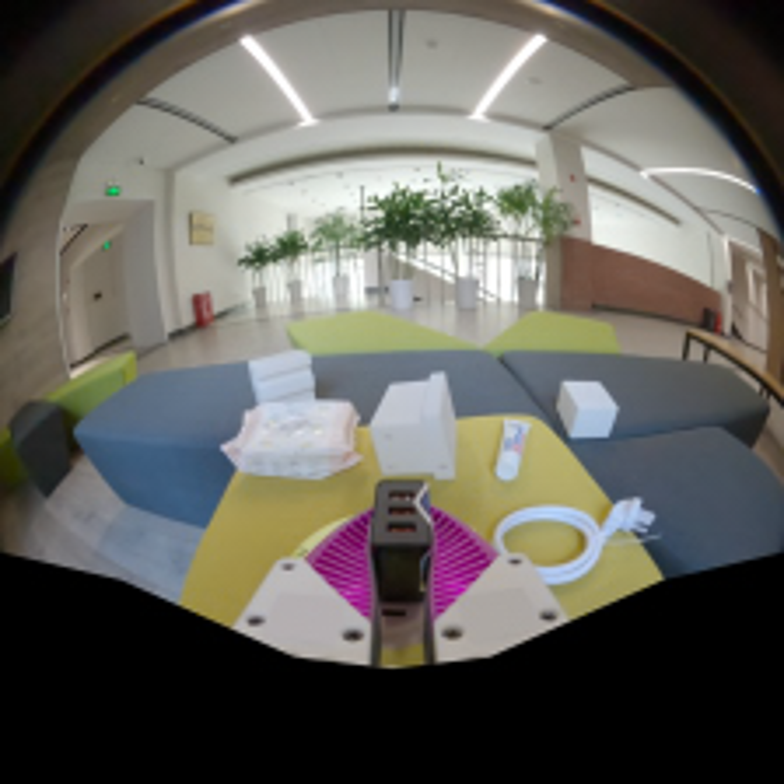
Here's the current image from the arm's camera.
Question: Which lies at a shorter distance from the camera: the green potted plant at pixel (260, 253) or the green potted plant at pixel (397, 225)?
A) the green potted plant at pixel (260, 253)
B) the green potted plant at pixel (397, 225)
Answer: B

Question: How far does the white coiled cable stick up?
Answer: 0.02 m

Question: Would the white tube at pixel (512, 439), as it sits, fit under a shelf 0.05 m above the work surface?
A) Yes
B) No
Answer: A

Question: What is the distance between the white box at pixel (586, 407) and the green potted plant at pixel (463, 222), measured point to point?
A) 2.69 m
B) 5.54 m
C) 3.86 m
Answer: C

